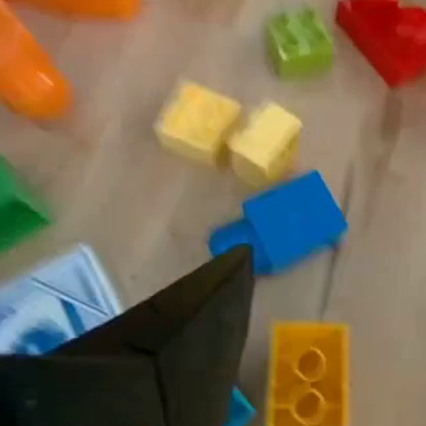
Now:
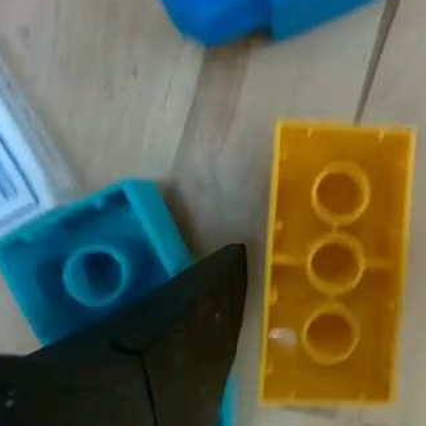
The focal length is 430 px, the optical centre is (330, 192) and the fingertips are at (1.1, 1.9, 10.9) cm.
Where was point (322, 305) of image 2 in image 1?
out of view
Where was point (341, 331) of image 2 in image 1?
out of view
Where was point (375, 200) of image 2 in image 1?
[330, 367]
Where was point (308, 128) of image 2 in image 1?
[291, 327]
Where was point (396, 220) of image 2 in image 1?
[342, 378]
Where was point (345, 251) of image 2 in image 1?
[315, 398]
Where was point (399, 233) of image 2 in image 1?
[344, 387]
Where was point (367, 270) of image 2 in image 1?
[327, 410]
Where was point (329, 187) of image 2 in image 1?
[305, 359]
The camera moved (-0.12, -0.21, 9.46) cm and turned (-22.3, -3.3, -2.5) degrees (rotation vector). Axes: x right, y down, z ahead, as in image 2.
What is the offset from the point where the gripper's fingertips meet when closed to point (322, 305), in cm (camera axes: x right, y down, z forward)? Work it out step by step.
Same point in image 1: out of view, so can't triangulate
Depth by eye ≈ 9.9 cm
Right of the camera = (x − centre x) × depth / focal length = (322 − 330) × 9.9 / 430 = -0.2 cm
Down from the camera = (y − centre y) × depth / focal length = (305 − 192) × 9.9 / 430 = 2.6 cm
Offset = (right, down, depth) − fingertips = (-0.2, 2.6, 9.9) − (1.1, 1.9, 10.9) = (-1.3, 0.7, -1.0) cm
Between the fingers? yes
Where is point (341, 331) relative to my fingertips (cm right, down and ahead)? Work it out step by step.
Same point in image 1: out of view, so can't triangulate
Depth by eye ≈ 9.9 cm
Right of the camera = (x − centre x) × depth / focal length = (341 − 330) × 9.9 / 430 = 0.3 cm
Down from the camera = (y − centre y) × depth / focal length = (331 − 192) × 9.9 / 430 = 3.2 cm
Offset = (right, down, depth) − fingertips = (0.3, 3.2, 9.9) − (1.1, 1.9, 10.9) = (-0.8, 1.3, -1.0) cm
Between the fingers? yes
